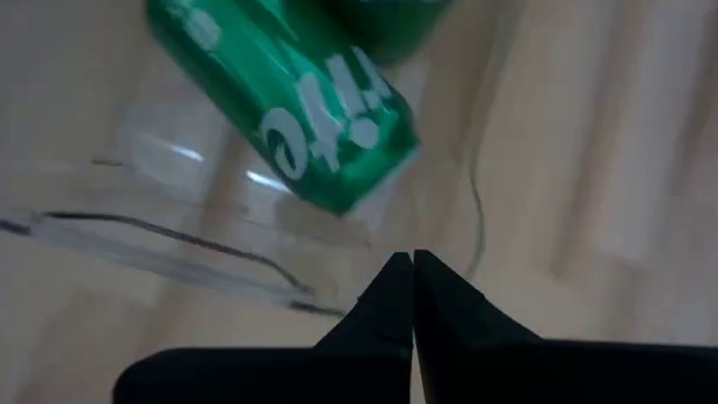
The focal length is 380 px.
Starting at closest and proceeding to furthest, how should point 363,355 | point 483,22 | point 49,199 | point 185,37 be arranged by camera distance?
point 363,355
point 185,37
point 49,199
point 483,22

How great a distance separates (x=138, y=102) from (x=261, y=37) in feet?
0.326

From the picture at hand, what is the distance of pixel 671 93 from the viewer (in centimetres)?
24.2

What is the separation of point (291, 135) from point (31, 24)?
0.162 meters

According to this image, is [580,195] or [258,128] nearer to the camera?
[258,128]

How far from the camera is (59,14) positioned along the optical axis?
0.195m

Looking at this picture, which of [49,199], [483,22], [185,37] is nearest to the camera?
[185,37]

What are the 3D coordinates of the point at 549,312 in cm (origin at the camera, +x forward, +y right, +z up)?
(22.6, 11.6, -6.7)

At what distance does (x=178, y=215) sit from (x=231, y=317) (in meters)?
0.061

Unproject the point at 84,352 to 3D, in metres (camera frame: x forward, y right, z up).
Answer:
(0.191, -0.139, -0.076)

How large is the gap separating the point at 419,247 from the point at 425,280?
134 millimetres

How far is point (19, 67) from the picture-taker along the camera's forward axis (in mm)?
191

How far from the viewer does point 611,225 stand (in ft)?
0.765

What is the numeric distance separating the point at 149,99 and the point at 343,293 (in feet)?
0.481

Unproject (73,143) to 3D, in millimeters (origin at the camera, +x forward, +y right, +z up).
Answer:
(194, -146, 30)

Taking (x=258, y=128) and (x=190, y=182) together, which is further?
(x=190, y=182)

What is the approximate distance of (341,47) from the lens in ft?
0.481

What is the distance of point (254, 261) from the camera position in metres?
0.204

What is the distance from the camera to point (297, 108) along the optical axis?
14.0cm

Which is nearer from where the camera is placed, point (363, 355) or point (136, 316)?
point (363, 355)

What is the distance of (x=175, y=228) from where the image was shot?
199 millimetres

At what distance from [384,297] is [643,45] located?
272mm

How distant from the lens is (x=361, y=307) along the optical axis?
0.071m
